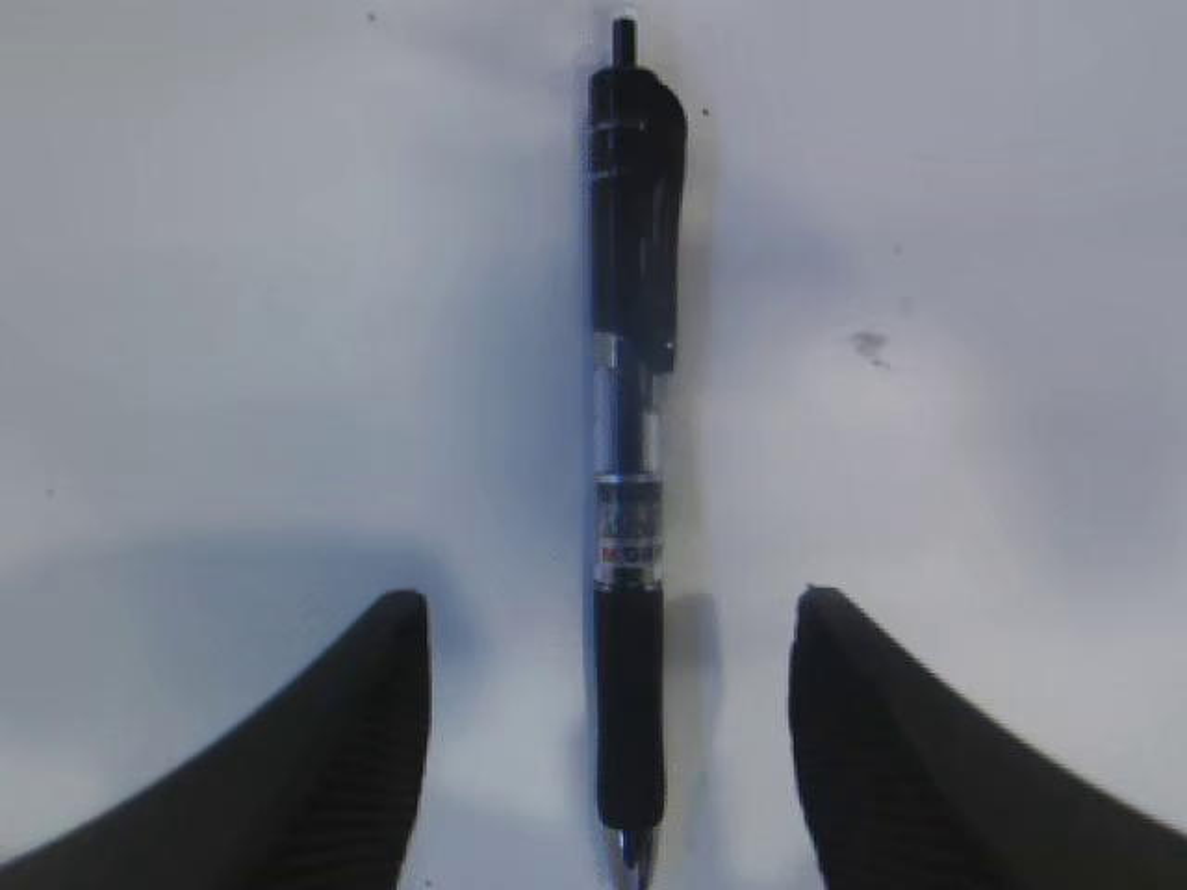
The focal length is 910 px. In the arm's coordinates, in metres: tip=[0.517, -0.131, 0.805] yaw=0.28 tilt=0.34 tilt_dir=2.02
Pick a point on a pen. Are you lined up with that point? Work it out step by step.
Pen: pixel (631, 503)
Where the gripper would land: (617, 614)
Gap right in the image ≈ 0.002 m
Gap up in the image ≈ 0.017 m
Image right, in the arm's axes = (cos(yaw), sin(yaw)) = (cos(0.28), sin(0.28)) = (0.961, 0.276)
Image up, in the arm's axes = (-sin(yaw), cos(yaw)) = (-0.276, 0.961)
Move = gap right * image right + gap up * image up = 0.002 * (0.961, 0.276) + 0.017 * (-0.276, 0.961) = (-0.003, 0.017) m
Target = tip + move = (0.517, -0.131) + (-0.003, 0.017) = (0.514, -0.114) m
Length of the move = sqrt((-0.003)^2 + 0.017^2) = 0.017 m
Lined up (within 0.02 m)? 0.017 < 0.02, so yes
